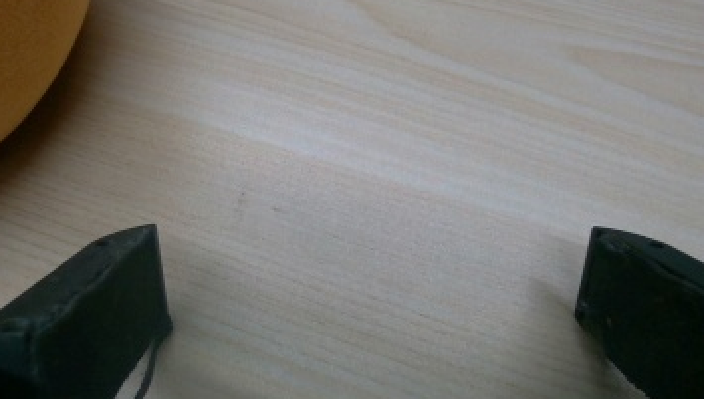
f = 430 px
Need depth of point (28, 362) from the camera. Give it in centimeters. 4.9 cm
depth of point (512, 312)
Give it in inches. 3.9 in
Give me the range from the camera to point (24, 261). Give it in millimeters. 99 mm
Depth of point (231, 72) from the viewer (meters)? 0.131 m
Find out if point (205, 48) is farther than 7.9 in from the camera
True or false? false
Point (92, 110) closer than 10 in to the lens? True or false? true
